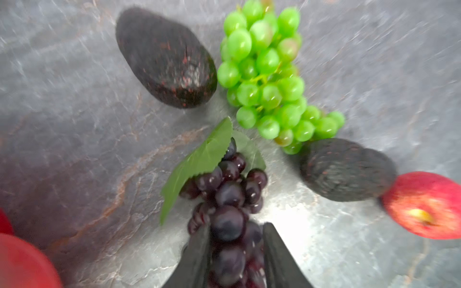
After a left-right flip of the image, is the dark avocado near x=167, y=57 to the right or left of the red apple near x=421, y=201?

right

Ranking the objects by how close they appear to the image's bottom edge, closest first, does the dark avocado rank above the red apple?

no

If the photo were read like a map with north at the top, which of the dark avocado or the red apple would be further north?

the dark avocado

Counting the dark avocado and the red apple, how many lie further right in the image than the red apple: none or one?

none

